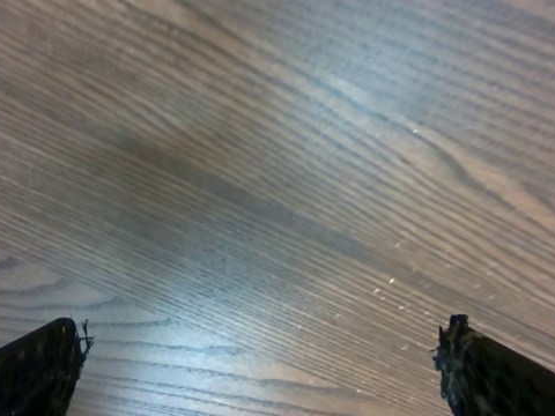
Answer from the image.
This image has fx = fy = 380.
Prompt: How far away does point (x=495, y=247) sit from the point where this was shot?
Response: approx. 0.224 m

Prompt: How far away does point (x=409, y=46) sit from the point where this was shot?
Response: approx. 0.190 m

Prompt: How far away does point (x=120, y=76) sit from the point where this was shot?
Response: approx. 0.184 m

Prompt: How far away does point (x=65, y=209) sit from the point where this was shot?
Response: approx. 0.199 m

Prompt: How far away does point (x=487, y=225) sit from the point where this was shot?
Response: approx. 0.220 m

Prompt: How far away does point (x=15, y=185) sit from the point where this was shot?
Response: approx. 0.194 m

